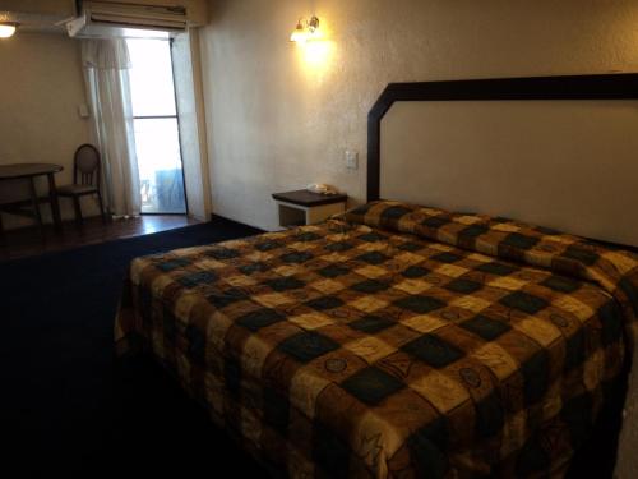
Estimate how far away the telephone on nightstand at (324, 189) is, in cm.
368.9
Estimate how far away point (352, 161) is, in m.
3.469
